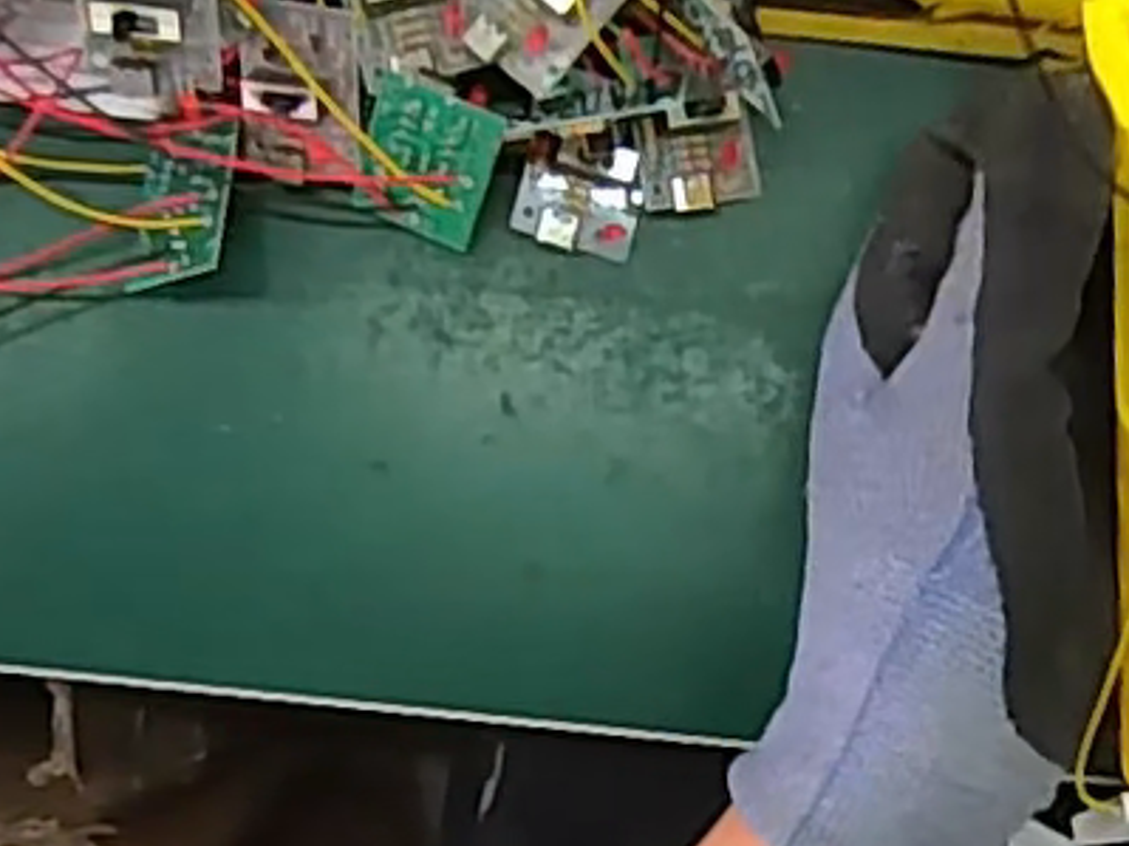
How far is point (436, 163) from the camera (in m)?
0.319
